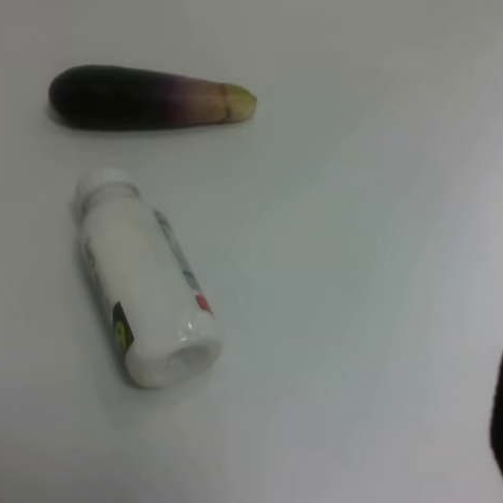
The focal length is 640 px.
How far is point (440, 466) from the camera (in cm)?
36.8
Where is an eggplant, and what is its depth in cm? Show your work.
Position in the image: (95, 97)
Opposite edges: (49, 98), (255, 98)
Apparent size = 255 - 49 = 206 px
Physical size ≈ 15.5 cm
Distance = focal length × physical size / apparent size = 640 × 15.5 / 206 = 48.2 cm
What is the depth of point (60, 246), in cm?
44.5
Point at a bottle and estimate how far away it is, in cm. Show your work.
Position in the image: (158, 310)
Opposite edges: (97, 292), (185, 257)
Apparent size = √((185 - 97)² + (292 - 257)²) = 95 px
Physical size ≈ 5.7 cm
Distance = focal length × physical size / apparent size = 640 × 5.7 / 95 = 38.4 cm
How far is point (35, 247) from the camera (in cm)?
44.4
